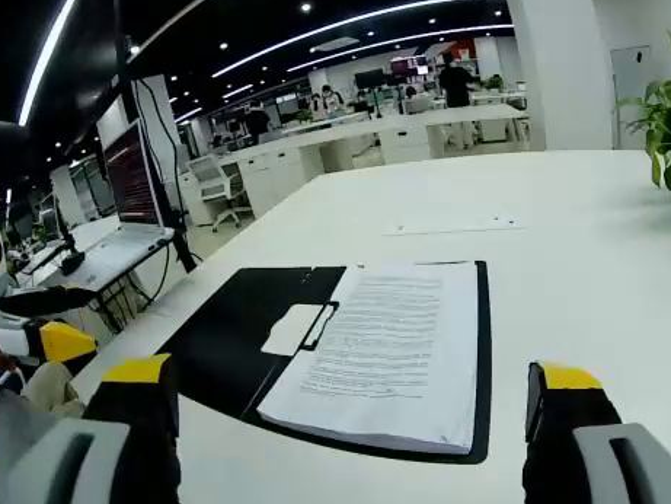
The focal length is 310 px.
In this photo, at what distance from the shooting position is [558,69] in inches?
67.26

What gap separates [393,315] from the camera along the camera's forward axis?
382mm

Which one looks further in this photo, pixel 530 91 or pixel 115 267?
pixel 530 91

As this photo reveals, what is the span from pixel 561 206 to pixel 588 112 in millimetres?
2384

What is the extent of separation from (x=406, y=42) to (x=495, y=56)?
1.962 m

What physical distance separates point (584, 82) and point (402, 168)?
225.9 centimetres

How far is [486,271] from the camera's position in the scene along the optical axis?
0.418 meters

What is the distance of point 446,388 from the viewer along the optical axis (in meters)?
0.262

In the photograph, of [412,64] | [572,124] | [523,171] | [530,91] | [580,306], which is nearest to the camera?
[580,306]

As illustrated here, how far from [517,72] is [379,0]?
135.04 inches

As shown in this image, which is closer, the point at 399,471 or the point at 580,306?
the point at 399,471

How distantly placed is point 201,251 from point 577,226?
3.035 m

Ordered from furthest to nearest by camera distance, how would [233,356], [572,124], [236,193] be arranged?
[236,193], [572,124], [233,356]

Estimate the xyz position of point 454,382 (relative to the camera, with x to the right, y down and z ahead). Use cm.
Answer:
(11.4, 12.8, 26.4)

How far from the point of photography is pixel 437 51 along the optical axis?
17.226 feet

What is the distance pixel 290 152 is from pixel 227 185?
2.993ft

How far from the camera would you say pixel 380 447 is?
23.6 centimetres

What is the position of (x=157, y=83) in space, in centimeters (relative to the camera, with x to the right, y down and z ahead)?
(-300.7, -273.5, 393.4)

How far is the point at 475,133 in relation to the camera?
14.043ft

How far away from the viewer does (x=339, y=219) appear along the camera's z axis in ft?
2.488

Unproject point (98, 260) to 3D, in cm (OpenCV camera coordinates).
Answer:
(-56.8, 2.9, 57.5)

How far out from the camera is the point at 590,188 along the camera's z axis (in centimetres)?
54.4
